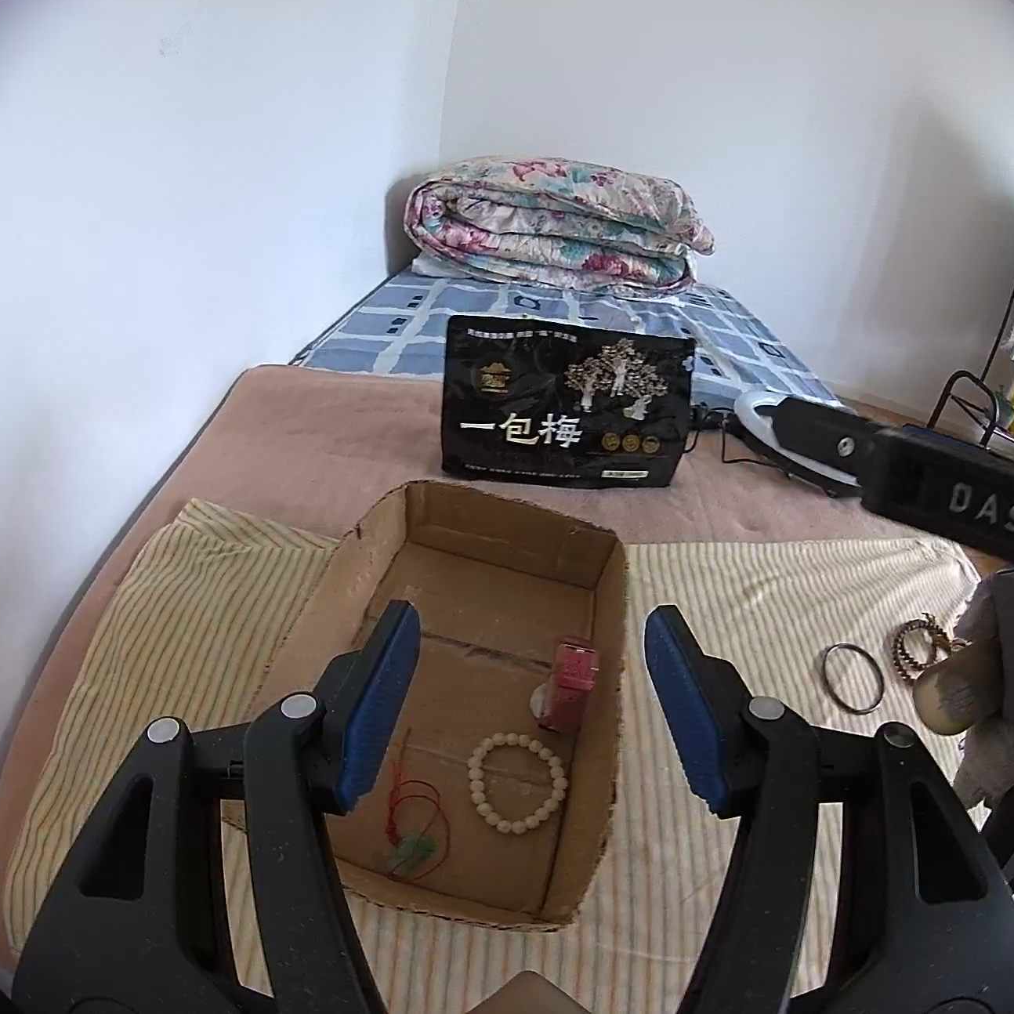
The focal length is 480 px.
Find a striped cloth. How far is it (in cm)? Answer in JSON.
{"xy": [723, 576], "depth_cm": 39.2}
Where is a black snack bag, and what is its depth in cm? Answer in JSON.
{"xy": [566, 415], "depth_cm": 44.6}
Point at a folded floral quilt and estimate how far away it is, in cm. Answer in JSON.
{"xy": [555, 227], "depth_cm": 102.3}
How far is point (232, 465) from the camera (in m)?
0.421
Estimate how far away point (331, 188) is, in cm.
65.5
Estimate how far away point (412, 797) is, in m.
0.220
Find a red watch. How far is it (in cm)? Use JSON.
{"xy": [576, 679], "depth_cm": 23.9}
